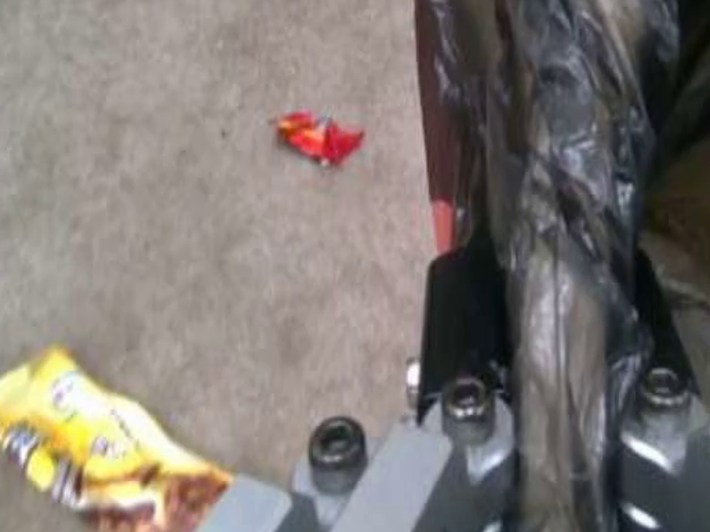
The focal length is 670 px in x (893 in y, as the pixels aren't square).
Need the farther of the yellow snack wrapper @ (91, 461) and the spot at pixel (248, 255) from the camera.
A. the yellow snack wrapper @ (91, 461)
B. the spot at pixel (248, 255)
B

Need the farther of the spot at pixel (294, 95) and the spot at pixel (76, 291) from the camera.
A. the spot at pixel (76, 291)
B. the spot at pixel (294, 95)
B

Need the farther of the spot at pixel (371, 46) and the spot at pixel (53, 212) from the camera.
A. the spot at pixel (53, 212)
B. the spot at pixel (371, 46)
B

